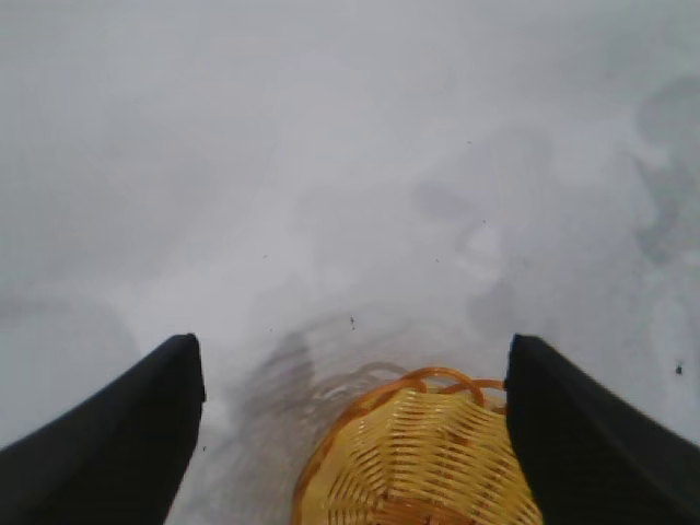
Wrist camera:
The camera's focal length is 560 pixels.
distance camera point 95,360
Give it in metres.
0.23 metres
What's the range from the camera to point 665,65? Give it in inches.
16 inches
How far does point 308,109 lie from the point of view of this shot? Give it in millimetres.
292 millimetres
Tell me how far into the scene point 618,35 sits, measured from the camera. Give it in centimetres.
40 centimetres
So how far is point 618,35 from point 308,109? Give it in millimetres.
245 millimetres
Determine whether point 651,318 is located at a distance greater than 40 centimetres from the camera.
no
